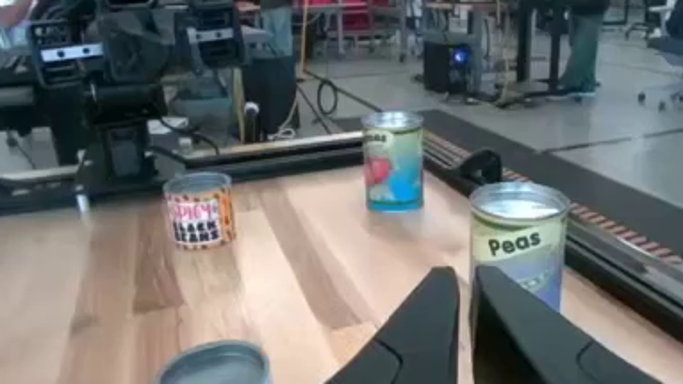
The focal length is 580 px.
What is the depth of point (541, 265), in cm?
38.7
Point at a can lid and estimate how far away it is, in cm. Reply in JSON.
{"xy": [512, 200], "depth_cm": 39.7}
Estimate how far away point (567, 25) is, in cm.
463.6
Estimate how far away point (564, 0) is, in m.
4.332
